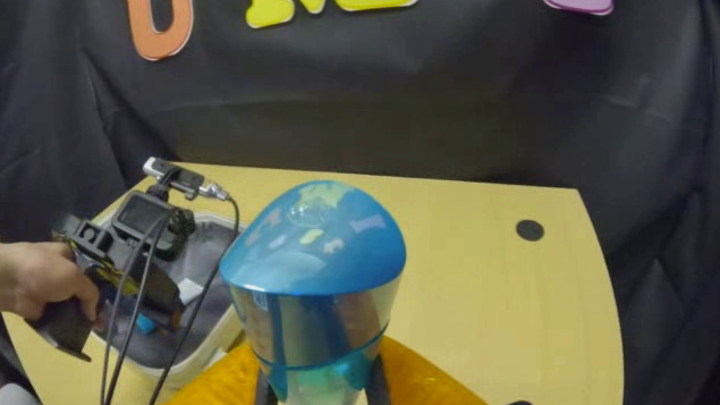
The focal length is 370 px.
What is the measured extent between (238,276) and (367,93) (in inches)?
28.47

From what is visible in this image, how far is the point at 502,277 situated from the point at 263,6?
74.7cm

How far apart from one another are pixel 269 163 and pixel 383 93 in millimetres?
370

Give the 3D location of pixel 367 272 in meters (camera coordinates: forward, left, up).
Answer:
(0.078, -0.002, -0.017)

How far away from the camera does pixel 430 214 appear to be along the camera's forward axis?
0.67m

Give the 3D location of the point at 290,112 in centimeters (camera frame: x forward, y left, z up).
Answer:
(81.8, 15.3, 23.4)

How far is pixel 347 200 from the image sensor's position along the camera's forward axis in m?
0.09

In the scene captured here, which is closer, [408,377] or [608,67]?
[408,377]

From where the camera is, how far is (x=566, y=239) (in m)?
0.57

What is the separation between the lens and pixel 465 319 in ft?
1.51

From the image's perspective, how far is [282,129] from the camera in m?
0.85

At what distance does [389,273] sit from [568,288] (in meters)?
0.51

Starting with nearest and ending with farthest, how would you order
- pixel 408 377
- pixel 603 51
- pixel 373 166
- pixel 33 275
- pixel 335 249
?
1. pixel 335 249
2. pixel 408 377
3. pixel 33 275
4. pixel 603 51
5. pixel 373 166

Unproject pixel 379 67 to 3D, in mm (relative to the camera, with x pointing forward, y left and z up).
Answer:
(701, -45, 305)

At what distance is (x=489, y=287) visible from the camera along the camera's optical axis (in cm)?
50.5

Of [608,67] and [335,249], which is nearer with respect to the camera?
[335,249]

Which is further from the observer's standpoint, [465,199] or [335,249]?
[465,199]

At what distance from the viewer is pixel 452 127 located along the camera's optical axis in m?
0.73

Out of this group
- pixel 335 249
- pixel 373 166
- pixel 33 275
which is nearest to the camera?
pixel 335 249

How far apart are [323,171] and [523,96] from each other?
495 mm

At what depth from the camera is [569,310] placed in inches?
17.35

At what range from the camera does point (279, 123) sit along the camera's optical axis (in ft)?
2.77

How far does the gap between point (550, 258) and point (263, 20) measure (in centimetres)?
76.2
